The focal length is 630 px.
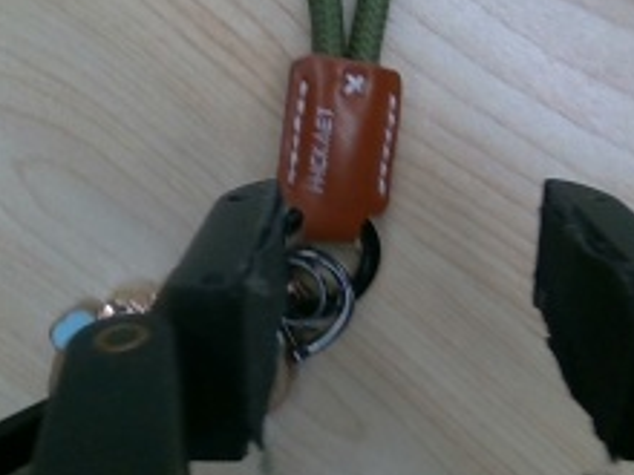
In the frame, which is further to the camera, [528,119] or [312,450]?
[312,450]

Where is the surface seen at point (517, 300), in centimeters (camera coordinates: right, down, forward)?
(4.9, 1.5, 15.0)

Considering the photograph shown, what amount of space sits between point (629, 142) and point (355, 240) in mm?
68

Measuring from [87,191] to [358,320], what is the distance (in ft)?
0.23

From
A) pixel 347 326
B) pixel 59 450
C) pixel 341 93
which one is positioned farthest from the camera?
pixel 347 326

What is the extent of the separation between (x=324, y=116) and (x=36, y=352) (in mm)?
91

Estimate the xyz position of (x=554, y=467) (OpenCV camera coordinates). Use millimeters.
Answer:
(61, 59, 161)

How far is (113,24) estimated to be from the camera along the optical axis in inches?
5.42

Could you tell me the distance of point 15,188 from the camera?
0.484 feet

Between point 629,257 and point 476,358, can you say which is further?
point 476,358

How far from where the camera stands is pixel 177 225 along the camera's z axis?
0.487 feet

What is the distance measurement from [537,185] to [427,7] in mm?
48

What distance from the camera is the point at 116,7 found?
0.14 metres

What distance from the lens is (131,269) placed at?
0.497ft

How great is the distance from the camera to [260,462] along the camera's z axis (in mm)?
163

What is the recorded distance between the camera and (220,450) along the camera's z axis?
0.08 meters

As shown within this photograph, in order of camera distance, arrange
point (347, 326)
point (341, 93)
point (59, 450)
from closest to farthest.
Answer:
point (59, 450), point (341, 93), point (347, 326)

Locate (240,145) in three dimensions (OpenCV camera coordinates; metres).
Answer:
(-0.017, -0.021, 0.143)

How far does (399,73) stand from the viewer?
0.453 feet

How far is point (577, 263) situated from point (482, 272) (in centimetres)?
6.8

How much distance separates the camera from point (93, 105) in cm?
14.2

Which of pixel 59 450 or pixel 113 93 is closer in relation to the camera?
pixel 59 450
